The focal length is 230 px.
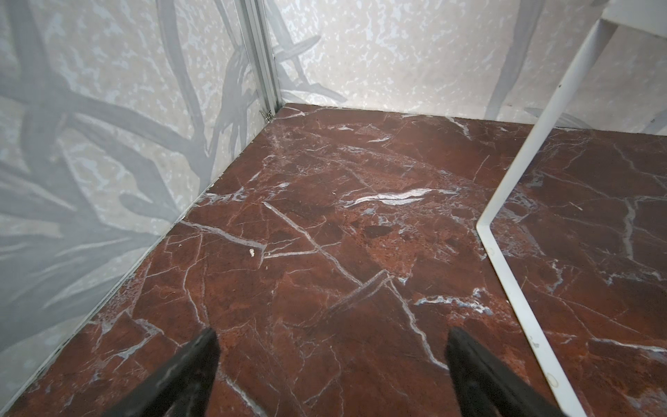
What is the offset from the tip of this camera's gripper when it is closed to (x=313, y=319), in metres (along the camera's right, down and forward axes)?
(-0.014, 0.029, 0.085)

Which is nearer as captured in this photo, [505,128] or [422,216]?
[422,216]

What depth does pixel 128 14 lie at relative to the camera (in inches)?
9.27

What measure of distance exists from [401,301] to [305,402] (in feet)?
0.302

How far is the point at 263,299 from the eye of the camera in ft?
0.631

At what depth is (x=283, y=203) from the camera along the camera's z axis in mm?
262

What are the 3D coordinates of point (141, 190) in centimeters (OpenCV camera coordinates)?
(-22.4, -1.9, 27.4)

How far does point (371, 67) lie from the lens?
388 millimetres

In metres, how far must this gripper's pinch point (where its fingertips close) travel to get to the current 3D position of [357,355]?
0.083

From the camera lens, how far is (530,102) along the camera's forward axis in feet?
1.167

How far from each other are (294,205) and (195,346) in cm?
18.5

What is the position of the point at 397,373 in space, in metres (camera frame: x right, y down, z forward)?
(0.043, 0.102, 0.154)

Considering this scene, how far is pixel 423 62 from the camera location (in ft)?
1.190

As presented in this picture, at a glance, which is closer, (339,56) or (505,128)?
(505,128)

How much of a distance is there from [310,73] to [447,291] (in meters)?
0.394

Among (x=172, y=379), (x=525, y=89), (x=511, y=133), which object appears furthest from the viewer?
(x=525, y=89)

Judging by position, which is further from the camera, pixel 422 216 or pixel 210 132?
pixel 210 132

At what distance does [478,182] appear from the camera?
0.875 feet

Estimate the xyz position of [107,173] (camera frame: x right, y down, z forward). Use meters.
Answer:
(-0.232, -0.032, 0.241)

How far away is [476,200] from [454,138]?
0.114m

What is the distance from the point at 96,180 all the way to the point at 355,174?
270 millimetres

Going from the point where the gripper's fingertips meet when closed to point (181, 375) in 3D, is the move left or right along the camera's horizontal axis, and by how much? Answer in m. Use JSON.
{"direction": "left", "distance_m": 0.046}

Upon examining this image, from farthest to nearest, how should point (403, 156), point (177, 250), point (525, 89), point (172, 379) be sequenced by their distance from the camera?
point (525, 89) → point (403, 156) → point (177, 250) → point (172, 379)

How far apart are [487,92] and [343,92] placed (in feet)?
0.764

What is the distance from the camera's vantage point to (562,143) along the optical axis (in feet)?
1.000

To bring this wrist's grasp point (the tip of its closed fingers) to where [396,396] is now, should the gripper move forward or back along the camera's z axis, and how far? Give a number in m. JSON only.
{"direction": "forward", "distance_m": 0.052}

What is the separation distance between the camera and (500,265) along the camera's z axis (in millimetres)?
196
